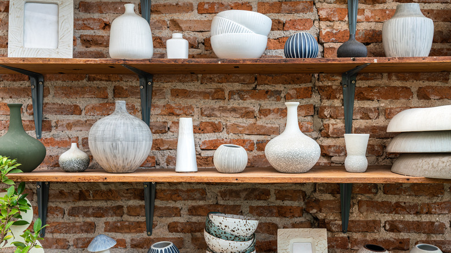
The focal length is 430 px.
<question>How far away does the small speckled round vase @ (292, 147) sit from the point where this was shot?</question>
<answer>1.36 metres</answer>
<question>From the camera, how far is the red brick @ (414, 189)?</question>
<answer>1.55 metres</answer>
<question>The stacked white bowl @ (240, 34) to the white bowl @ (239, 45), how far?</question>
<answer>0.04 metres</answer>
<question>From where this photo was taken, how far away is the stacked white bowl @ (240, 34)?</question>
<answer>1.35 metres</answer>
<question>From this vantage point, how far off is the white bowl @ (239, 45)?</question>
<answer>1.35 metres</answer>
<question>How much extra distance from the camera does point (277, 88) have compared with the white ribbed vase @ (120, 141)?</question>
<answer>0.23 metres</answer>
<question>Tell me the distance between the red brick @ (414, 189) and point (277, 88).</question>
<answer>0.62 metres</answer>
